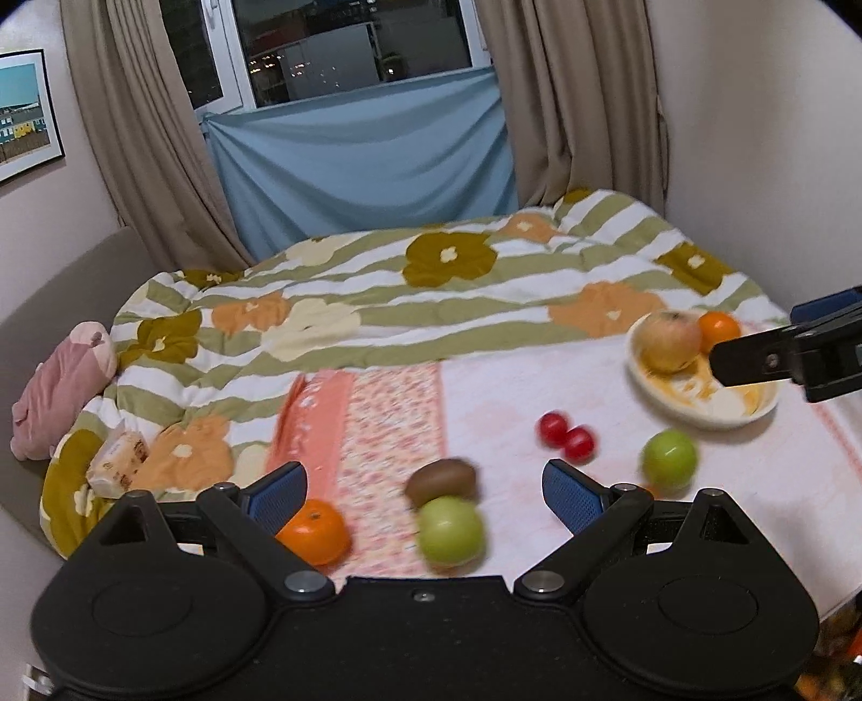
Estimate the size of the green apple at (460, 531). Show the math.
Real span ≈ 4.7 cm
Edge pixels: (418, 531), (484, 531)
Apparent span = 484 - 418 = 66 px
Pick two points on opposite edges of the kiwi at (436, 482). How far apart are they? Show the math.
Real span ≈ 5.8 cm
Edge pixels: (405, 487), (476, 476)
Apparent span = √((476 - 405)² + (487 - 476)²) = 72 px
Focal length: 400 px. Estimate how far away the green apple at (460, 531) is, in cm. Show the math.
Depth = focal length × real span / apparent span = 400 × 4.7 / 66 = 28.5 cm
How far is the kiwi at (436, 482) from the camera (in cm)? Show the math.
Depth = focal length × real span / apparent span = 400 × 5.8 / 72 = 32.2 cm
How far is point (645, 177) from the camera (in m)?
1.254
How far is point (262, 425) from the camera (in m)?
0.756
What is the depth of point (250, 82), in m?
1.124
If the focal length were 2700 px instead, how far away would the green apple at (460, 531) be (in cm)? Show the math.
Depth = focal length × real span / apparent span = 2700 × 4.7 / 66 = 192.3 cm
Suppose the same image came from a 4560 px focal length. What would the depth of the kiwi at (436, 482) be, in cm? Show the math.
Depth = focal length × real span / apparent span = 4560 × 5.8 / 72 = 367.3 cm
